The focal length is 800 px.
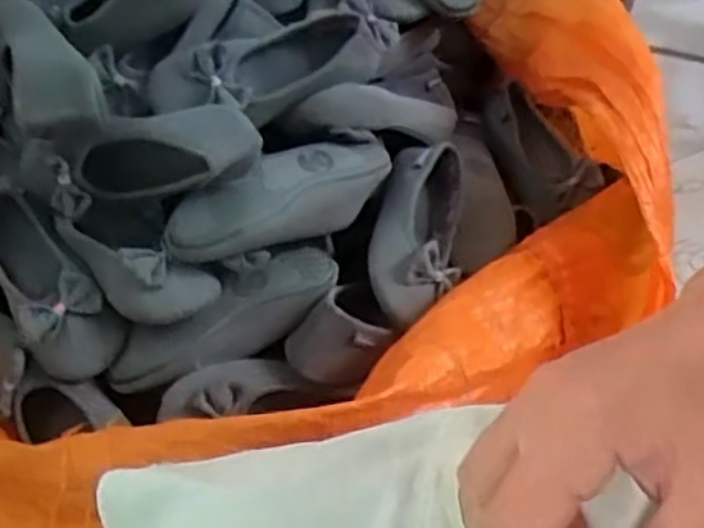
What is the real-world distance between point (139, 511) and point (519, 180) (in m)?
0.778

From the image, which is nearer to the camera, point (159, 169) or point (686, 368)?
point (686, 368)

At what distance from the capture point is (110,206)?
81.2 centimetres

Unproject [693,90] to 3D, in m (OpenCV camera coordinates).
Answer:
(0.491, -0.250, 1.161)

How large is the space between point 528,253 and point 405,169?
0.159m

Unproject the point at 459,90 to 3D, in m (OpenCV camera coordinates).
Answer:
(0.148, -0.239, 1.109)

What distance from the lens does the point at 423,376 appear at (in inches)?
25.58

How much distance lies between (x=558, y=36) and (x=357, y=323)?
0.430m

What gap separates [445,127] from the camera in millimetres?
929

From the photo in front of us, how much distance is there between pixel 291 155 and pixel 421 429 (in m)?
0.477

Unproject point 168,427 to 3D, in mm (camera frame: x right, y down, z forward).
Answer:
(-137, 122, 599)

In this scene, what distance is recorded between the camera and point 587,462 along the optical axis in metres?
0.241

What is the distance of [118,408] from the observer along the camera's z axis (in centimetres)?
76.1

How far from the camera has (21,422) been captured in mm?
765

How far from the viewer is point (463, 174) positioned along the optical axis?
0.920 m

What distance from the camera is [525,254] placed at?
2.673 feet

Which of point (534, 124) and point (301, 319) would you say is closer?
point (301, 319)

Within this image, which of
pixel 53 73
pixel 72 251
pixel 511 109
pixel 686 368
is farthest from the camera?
pixel 511 109

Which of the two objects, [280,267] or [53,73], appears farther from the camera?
[280,267]

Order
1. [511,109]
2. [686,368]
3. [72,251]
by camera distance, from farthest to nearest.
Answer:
[511,109] > [72,251] > [686,368]

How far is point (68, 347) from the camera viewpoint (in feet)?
2.482

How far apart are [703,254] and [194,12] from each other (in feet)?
2.267

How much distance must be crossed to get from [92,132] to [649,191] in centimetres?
50.6
